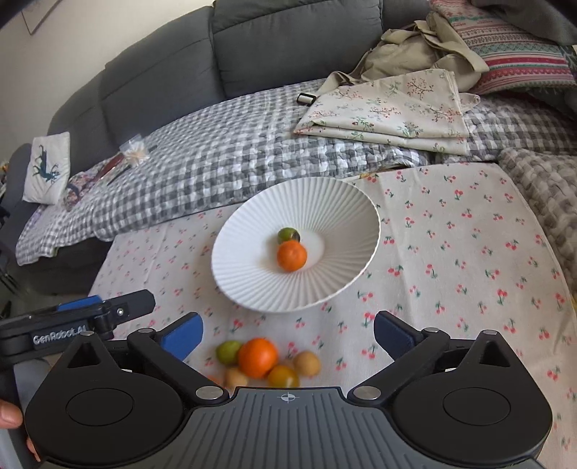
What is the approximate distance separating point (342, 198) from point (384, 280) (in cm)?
12.6

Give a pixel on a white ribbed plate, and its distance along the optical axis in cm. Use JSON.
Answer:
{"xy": [252, 224], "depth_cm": 38.6}

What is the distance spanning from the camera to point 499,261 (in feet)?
0.79

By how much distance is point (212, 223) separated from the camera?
1.505 ft

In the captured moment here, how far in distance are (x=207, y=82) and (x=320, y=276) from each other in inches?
34.06

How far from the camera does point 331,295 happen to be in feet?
0.84

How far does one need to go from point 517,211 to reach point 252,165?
429 mm

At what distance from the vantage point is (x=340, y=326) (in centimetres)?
27.5

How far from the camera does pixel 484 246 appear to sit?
10.29 inches

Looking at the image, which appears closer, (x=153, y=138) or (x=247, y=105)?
(x=247, y=105)

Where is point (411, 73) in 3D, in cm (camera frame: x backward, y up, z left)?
(-43.2, 36.8, -25.5)

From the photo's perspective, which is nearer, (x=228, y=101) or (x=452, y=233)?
(x=452, y=233)

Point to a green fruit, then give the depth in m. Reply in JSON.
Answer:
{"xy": [228, 352], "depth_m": 0.271}

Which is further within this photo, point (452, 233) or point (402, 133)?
point (402, 133)

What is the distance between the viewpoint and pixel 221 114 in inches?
28.32

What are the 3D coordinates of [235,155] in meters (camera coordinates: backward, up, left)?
(-0.480, 0.177, 0.102)

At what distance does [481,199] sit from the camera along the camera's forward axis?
11.62 inches

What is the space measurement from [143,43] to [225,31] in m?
0.40

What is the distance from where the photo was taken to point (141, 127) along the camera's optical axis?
2.942 ft
